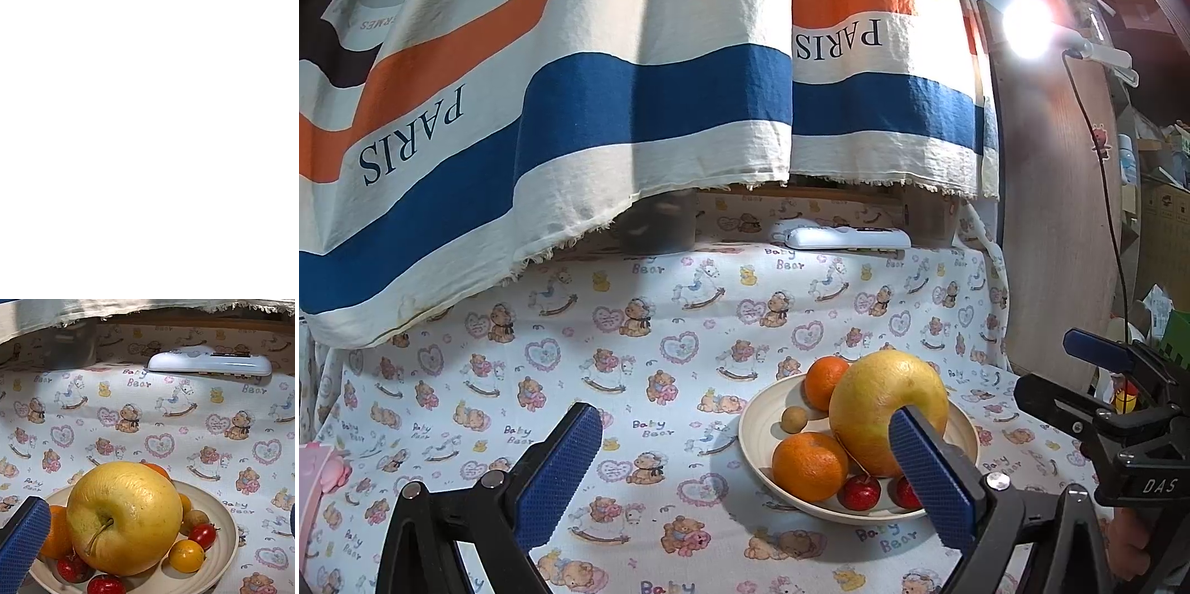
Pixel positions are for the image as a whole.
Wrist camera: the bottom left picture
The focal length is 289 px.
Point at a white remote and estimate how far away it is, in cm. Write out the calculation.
Location: (209, 364)
Endpoints: (150, 357), (271, 362)
Apparent span = √((271 - 150)² + (362 - 357)²) = 121 px
Physical span ≈ 13.8 cm
Distance = focal length · physical span / apparent span = 289 · 13.8 / 121 = 33.0 cm
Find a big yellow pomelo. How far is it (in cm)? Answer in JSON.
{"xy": [125, 516], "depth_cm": 18.3}
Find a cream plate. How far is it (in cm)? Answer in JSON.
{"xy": [172, 591], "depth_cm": 19.3}
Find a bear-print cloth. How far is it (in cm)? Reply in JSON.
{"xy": [266, 427], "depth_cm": 33.0}
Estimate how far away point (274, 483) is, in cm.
33.7
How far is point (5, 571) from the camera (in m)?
0.066
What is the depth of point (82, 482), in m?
0.204
